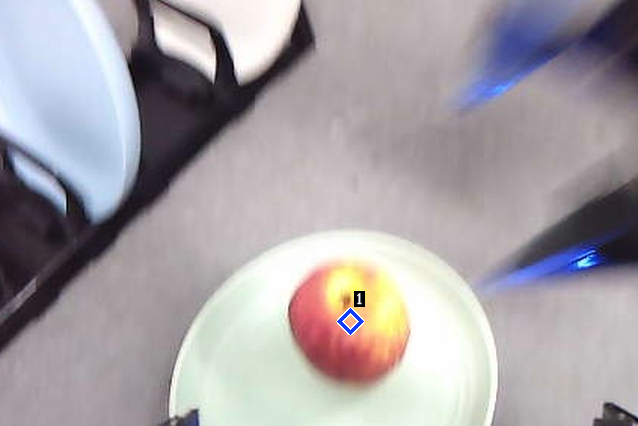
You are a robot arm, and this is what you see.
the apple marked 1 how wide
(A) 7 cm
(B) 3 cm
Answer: A
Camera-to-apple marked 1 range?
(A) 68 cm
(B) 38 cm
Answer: B
